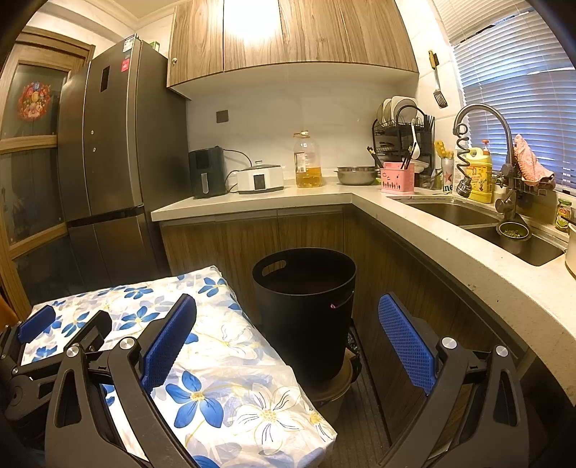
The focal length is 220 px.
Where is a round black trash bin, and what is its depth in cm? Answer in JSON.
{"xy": [305, 299], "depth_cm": 36.5}
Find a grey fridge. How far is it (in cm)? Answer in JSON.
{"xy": [122, 140], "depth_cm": 74.7}
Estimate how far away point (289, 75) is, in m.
1.126
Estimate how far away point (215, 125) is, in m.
1.364
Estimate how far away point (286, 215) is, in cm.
99.1
